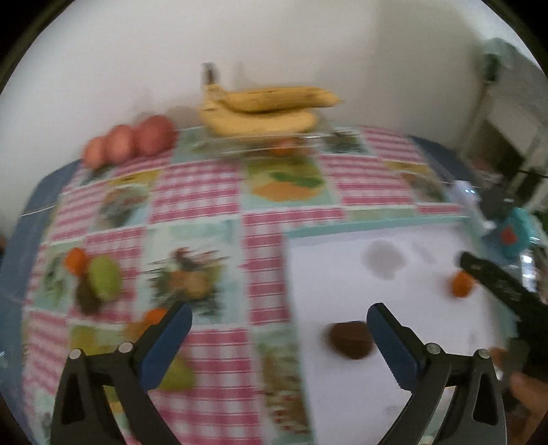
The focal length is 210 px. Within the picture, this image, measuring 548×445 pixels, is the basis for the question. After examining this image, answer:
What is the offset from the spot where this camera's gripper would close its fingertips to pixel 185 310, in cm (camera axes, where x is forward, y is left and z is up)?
(-3.6, 4.6, 0.0)

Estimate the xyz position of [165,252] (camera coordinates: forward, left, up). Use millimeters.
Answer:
(211, 126, -13)

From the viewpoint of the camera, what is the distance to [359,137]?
1.182ft

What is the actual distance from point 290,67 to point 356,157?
0.211 meters

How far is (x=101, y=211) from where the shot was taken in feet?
0.777

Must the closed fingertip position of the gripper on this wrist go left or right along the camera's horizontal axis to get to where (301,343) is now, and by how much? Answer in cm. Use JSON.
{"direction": "right", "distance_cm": 2.1}

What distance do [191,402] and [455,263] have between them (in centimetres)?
35.1

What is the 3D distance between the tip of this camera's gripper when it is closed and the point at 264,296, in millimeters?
67

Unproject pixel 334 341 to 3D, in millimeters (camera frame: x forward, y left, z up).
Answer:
(154, -46, -83)

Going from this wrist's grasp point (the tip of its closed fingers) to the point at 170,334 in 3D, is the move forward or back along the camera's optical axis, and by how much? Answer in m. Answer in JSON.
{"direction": "back", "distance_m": 0.052}

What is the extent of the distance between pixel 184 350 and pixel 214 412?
6.6 cm

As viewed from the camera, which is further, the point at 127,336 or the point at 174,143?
the point at 174,143

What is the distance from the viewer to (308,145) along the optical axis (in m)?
0.265

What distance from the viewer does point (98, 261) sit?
16.4 centimetres

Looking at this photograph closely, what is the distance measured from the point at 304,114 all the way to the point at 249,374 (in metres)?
0.324

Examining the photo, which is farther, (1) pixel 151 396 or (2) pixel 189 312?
(1) pixel 151 396

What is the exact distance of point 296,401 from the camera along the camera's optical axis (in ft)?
0.467

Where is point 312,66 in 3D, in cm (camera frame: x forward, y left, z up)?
(28.9, -6.6, 32.6)

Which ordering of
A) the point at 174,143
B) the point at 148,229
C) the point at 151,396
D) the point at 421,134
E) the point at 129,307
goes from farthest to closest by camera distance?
1. the point at 421,134
2. the point at 174,143
3. the point at 148,229
4. the point at 129,307
5. the point at 151,396

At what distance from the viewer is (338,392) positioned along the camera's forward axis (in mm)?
144

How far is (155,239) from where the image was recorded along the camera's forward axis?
0.218 metres

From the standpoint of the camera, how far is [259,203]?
9.63 inches

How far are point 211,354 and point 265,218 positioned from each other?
0.153 meters

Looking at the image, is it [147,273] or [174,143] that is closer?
[147,273]

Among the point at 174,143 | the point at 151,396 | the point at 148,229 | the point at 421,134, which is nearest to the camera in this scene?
the point at 151,396

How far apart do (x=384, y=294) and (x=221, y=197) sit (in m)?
0.218

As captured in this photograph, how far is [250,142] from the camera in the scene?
0.823ft
